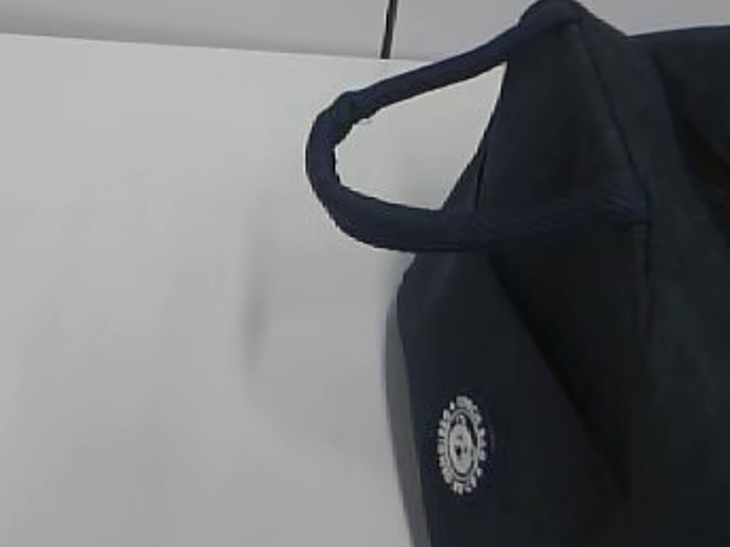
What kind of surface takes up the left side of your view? A plain white surface
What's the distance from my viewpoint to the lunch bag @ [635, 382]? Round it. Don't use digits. thirty-two centimetres
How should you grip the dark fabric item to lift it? By its looped rope-like handle
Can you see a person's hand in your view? No, there is no hand in view.
